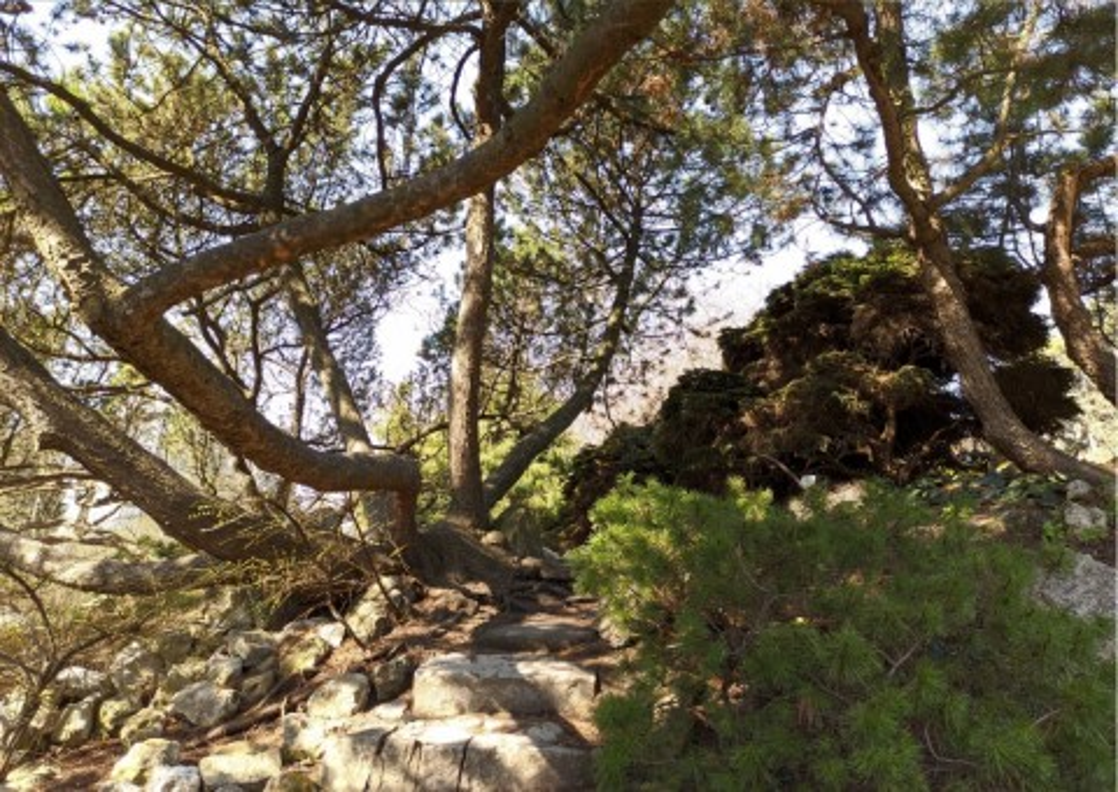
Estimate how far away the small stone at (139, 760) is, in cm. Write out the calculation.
Edge pixels: (109, 779), (177, 740)
Physical size ≈ 33.2 cm
Size in pixels = √((177 − 109)² + (779 − 740)²) = 78 px
Focal length ≈ 860 px
Distance from the camera = focal length × physical size / size in pixels = 860 × 33.2 / 78 = 366.1 cm
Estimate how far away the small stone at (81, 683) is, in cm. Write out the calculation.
Edge pixels: (54, 689), (106, 675)
Physical size ≈ 28.1 cm
Size in pixels = √((106 − 54)² + (689 − 675)²) = 54 px
Distance from the camera = focal length × physical size / size in pixels = 860 × 28.1 / 54 = 447.5 cm
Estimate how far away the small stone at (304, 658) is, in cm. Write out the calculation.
Edge pixels: (279, 671), (331, 648)
Physical size ≈ 30.1 cm
Size in pixels = √((331 − 279)² + (671 − 648)²) = 57 px
Distance from the camera = focal length × physical size / size in pixels = 860 × 30.1 / 57 = 454.1 cm
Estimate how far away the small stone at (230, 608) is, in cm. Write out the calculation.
Edge pixels: (209, 610), (255, 610)
Physical size ≈ 26.9 cm
Size in pixels = 255 − 209 = 46 px
Distance from the camera = focal length × physical size / size in pixels = 860 × 26.9 / 46 = 502.9 cm
